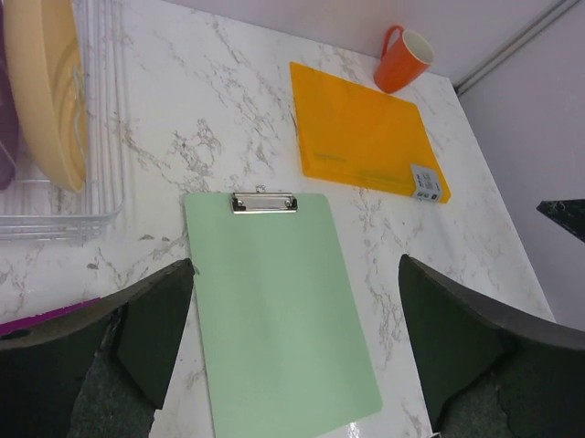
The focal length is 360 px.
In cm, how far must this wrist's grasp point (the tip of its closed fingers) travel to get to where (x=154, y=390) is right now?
6.7

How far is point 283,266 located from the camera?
47.1cm

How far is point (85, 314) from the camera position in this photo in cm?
8.7

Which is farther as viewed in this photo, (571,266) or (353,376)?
(571,266)

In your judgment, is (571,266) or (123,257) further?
(571,266)

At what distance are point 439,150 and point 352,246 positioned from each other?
0.364 metres

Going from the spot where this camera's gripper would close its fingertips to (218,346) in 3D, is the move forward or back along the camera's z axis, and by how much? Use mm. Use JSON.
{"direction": "forward", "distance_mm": 245}

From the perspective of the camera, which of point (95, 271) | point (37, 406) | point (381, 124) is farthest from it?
point (381, 124)

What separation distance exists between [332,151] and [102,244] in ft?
1.167

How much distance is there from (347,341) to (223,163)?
0.959 ft

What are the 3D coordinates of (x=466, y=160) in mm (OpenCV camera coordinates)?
(379, -135, 800)

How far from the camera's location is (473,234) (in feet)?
2.297

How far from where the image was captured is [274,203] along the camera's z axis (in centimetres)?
49.9

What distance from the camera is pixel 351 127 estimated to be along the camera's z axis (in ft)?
2.101

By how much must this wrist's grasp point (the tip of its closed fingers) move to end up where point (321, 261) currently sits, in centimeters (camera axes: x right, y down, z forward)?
(3.4, 3.9, 35.3)

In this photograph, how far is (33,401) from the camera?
0.061 meters

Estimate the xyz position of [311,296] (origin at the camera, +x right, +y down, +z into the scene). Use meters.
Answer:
(0.018, 0.100, 0.474)

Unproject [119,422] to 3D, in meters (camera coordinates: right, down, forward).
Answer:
(-0.044, 0.050, 0.088)

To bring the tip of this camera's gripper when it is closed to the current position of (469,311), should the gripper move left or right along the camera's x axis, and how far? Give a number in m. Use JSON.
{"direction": "right", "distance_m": 0.043}

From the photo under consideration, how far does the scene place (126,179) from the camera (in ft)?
1.376

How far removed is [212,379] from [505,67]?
0.930 m

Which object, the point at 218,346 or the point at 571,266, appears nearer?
the point at 218,346

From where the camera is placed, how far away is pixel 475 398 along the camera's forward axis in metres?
0.083

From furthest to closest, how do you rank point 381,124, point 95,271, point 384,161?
1. point 381,124
2. point 384,161
3. point 95,271

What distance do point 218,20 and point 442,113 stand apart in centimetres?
53.4

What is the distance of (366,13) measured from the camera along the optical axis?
671 mm
